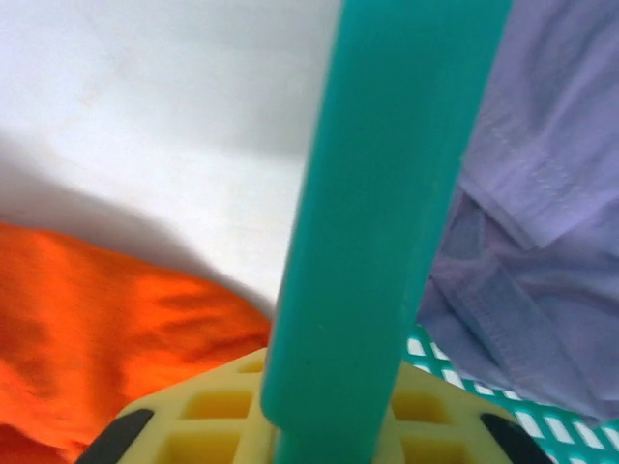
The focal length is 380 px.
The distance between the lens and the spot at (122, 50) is 13.0 cm.
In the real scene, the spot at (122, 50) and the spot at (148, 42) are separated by 1.0 cm, point to point.
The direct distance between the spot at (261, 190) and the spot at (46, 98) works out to 8.2 cm.
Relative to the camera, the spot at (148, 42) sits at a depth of 13.0 cm.
